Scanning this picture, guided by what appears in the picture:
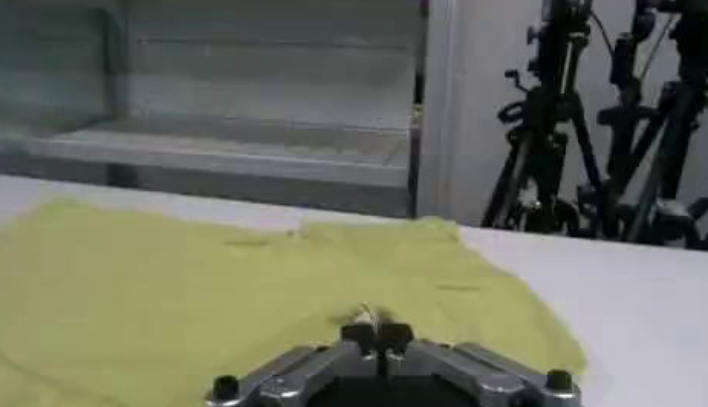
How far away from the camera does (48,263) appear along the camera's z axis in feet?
1.384

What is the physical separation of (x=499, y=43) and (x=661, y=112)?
452 millimetres

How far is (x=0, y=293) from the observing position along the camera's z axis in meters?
0.372

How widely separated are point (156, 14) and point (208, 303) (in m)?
1.276

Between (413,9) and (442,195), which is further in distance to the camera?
(442,195)

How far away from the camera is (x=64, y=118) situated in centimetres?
132.4

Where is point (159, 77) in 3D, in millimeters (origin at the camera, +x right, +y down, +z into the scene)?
(-549, -355, 1456)

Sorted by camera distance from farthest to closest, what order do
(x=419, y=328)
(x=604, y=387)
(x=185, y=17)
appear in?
(x=185, y=17) → (x=419, y=328) → (x=604, y=387)

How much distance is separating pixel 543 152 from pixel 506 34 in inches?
20.67

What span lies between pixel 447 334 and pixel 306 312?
99mm

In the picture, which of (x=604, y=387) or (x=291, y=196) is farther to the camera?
(x=291, y=196)

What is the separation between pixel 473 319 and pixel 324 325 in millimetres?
103

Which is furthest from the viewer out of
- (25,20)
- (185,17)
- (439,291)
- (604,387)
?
(185,17)

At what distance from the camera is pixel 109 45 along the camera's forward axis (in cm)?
144.6

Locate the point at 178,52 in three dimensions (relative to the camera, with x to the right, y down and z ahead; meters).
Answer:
(-0.485, -0.414, 1.422)

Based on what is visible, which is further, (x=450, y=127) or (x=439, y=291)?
(x=450, y=127)

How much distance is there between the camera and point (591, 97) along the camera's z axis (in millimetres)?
1258

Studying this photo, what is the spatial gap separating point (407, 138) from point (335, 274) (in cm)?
86.1

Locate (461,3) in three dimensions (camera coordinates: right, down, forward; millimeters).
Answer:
(274, -508, 1307)

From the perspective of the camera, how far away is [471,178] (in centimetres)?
140.2

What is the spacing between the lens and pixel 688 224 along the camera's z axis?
1.033 metres

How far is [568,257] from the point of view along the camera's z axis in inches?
17.84

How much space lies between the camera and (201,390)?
0.897ft
